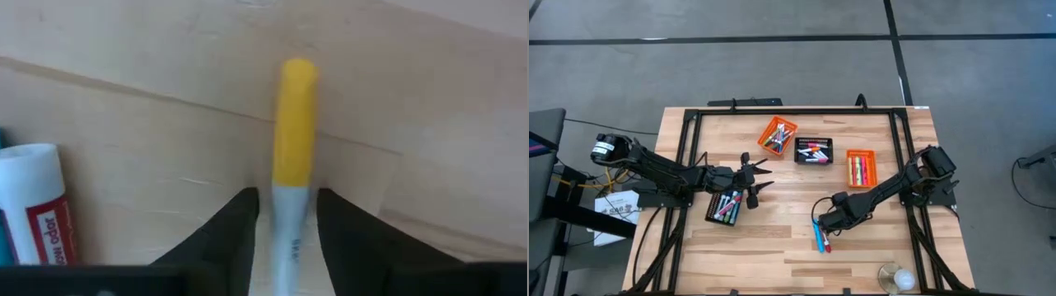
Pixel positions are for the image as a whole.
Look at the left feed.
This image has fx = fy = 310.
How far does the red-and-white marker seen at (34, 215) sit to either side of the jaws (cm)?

7.4 cm to the left

